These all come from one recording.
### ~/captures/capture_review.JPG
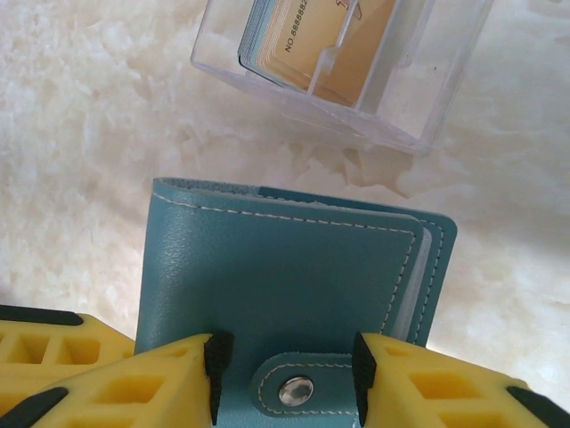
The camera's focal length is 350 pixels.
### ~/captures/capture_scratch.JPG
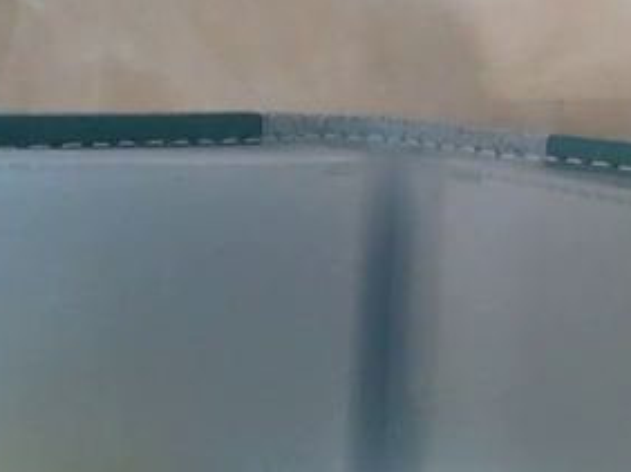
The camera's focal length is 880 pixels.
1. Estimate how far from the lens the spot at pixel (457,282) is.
3.6 inches
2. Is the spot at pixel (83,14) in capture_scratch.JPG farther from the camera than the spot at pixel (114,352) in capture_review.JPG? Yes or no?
yes
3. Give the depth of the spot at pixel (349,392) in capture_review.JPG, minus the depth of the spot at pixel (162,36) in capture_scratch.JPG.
-1.6 inches
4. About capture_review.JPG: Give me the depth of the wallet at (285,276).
3.5 inches
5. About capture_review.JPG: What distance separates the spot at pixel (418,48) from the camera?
7.4 inches
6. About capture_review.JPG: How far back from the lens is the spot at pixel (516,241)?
6.5 inches
